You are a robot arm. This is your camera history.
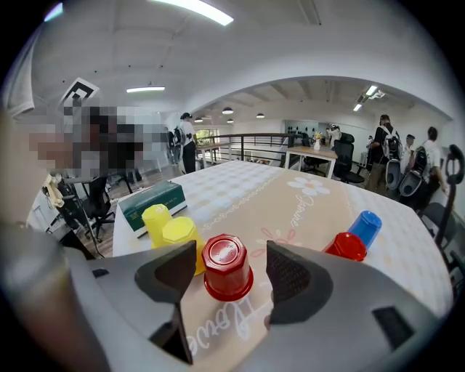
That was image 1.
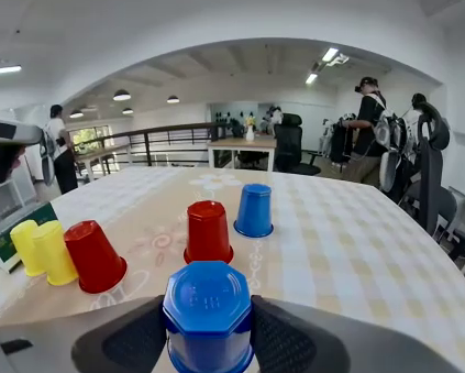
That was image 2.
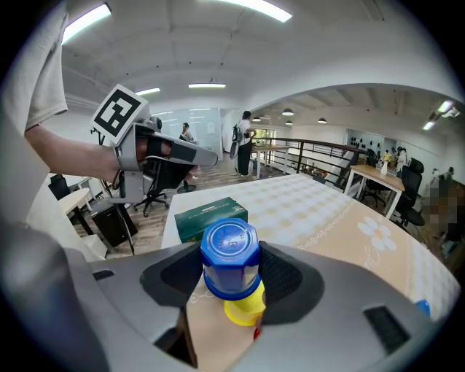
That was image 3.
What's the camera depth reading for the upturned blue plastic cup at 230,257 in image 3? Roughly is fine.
7 cm

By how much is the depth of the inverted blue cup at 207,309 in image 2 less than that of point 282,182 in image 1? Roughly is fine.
37 cm

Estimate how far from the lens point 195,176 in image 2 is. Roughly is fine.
61 cm

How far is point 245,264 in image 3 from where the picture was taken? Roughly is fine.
7 cm

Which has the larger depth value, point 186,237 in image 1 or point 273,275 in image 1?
point 186,237 in image 1

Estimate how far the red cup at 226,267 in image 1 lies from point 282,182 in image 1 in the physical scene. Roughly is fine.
42 cm

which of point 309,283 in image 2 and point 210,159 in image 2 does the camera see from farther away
point 210,159 in image 2

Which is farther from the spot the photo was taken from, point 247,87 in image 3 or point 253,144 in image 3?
point 247,87 in image 3

